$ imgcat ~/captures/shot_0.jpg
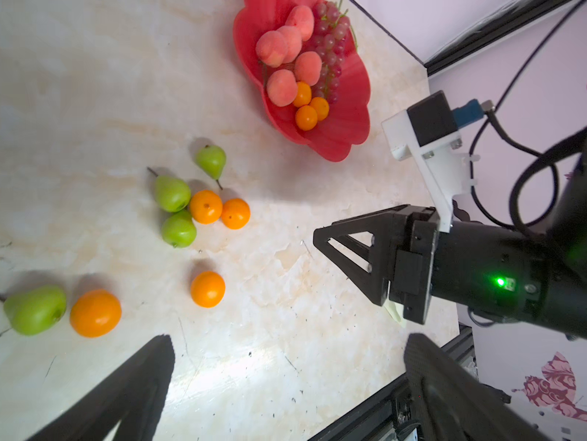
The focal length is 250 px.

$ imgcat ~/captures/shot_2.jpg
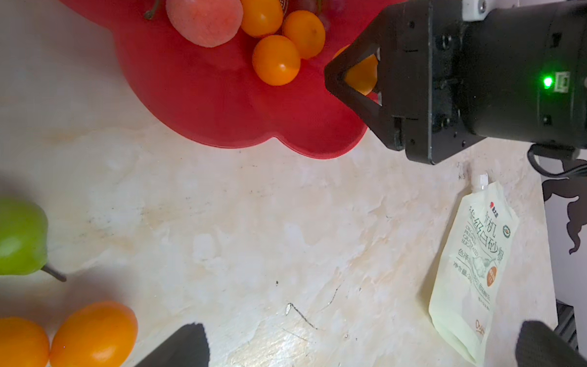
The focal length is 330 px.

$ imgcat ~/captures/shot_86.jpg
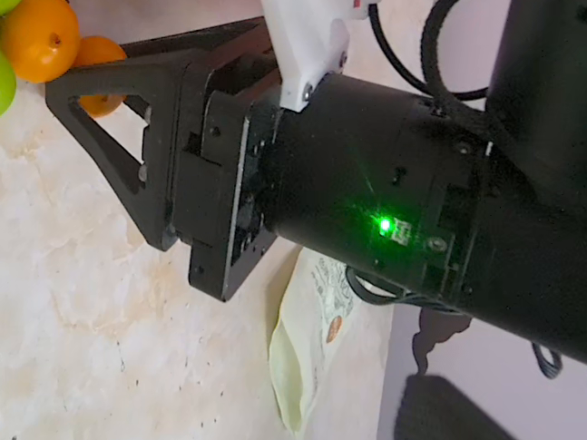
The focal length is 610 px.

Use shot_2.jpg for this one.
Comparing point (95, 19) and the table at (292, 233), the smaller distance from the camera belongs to point (95, 19).
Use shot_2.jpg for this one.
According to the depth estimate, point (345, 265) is 0.29 m from the camera.
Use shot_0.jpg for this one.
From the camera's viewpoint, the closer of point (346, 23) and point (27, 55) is point (27, 55).
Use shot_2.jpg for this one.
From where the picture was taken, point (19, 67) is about 0.19 m away.
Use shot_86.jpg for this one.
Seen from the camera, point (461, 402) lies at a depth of 0.10 m.
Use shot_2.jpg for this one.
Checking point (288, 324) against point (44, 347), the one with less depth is point (44, 347).
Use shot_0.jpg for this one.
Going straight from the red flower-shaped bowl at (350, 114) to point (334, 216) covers 0.16 m.
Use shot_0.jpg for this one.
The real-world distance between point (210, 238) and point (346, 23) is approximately 0.35 m.
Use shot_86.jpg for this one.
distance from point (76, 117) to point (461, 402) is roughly 0.18 m
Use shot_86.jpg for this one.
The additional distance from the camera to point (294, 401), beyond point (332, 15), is 0.33 m.
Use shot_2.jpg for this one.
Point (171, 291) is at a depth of 0.22 m.
